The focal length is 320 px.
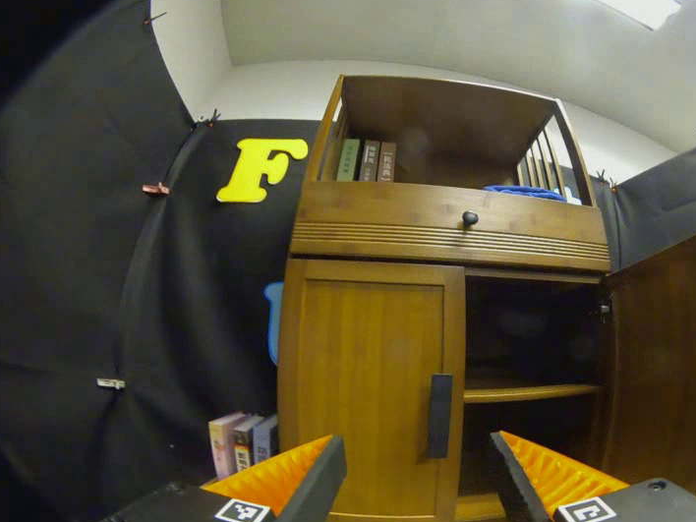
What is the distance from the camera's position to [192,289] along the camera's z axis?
0.920 metres

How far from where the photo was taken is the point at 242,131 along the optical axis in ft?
3.776

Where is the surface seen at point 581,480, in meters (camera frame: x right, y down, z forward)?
(0.076, 0.087, 0.060)

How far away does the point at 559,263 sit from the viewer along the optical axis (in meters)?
0.434

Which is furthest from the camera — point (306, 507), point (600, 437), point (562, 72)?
point (562, 72)

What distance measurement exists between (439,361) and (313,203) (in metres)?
0.354

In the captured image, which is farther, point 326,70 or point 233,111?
point 326,70

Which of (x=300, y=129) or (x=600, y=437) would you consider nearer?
(x=600, y=437)

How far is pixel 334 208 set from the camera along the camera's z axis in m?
0.520

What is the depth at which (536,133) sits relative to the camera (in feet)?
2.532

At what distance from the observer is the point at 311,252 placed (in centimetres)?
49.2

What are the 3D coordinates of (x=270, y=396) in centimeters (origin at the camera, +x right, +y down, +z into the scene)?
(-25.3, 45.1, 85.3)

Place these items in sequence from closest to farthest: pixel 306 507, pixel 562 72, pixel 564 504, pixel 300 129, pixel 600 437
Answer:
1. pixel 564 504
2. pixel 306 507
3. pixel 600 437
4. pixel 300 129
5. pixel 562 72

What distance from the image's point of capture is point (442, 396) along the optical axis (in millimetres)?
378

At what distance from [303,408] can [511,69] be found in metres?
2.568

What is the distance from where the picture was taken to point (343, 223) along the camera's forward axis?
0.508m

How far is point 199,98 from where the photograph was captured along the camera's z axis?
5.409 feet

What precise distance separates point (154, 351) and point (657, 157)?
3.659 metres

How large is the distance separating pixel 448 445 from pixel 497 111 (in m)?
0.935

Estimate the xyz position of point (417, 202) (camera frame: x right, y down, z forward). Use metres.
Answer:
(0.112, -0.114, 0.509)

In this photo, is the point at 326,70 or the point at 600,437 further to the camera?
the point at 326,70

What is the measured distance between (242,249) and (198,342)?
35.8 cm

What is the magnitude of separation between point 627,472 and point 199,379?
3.577 ft
